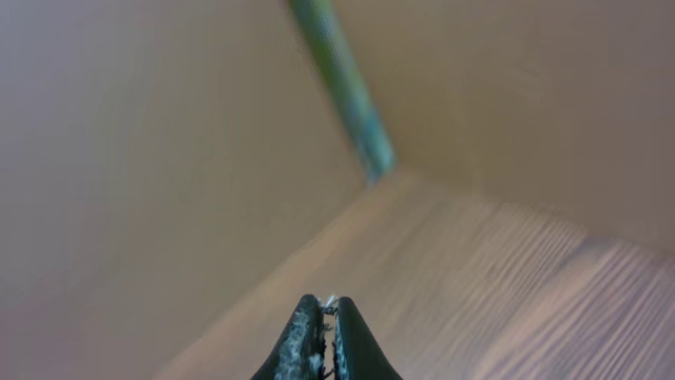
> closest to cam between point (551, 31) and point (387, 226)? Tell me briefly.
Of point (551, 31) and point (387, 226), the camera is closer to point (551, 31).
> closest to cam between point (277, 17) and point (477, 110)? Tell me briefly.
Of point (277, 17) and point (477, 110), the camera is closer to point (477, 110).
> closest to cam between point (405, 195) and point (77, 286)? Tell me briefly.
Of point (405, 195) and point (77, 286), the camera is closer to point (77, 286).
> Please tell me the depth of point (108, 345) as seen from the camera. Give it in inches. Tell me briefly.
Measured from the camera, point (108, 345) is 20.5 inches away.
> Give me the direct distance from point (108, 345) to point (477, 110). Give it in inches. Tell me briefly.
A straight line from point (108, 345) to point (477, 110) would be 25.2 inches long.
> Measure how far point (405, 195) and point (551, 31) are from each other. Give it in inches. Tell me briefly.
Going straight from point (405, 195) to point (551, 31) covers 14.5 inches.
